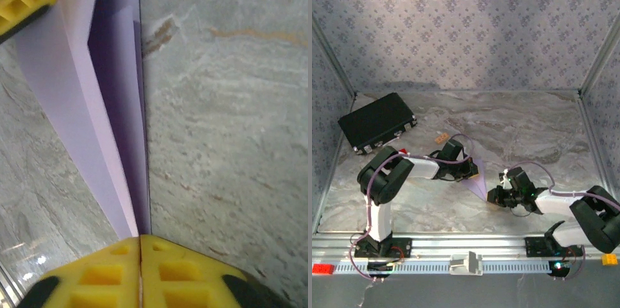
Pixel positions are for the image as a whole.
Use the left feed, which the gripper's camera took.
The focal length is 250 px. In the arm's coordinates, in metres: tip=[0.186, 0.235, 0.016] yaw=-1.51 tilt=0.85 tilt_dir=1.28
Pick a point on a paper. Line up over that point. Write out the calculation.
Paper: at (104, 128)
Where the gripper would land: (148, 245)
Gap right in the image ≈ -0.020 m
Gap up in the image ≈ 0.044 m
Image right, in the arm's axes = (cos(yaw), sin(yaw)) = (cos(-1.51), sin(-1.51)) = (0.061, -0.998)
Image up, in the arm's axes = (-sin(yaw), cos(yaw)) = (0.998, 0.061)
Move = gap right · image right + gap up · image up = -0.020 · (0.061, -0.998) + 0.044 · (0.998, 0.061) = (0.043, 0.023) m
New position = tip + move = (0.186, 0.235) + (0.043, 0.023) = (0.229, 0.258) m
Length of the move = √(0.043² + 0.023²) = 0.049 m
Lined up already (within 0.02 m)? 0.049 ≥ 0.02, so no
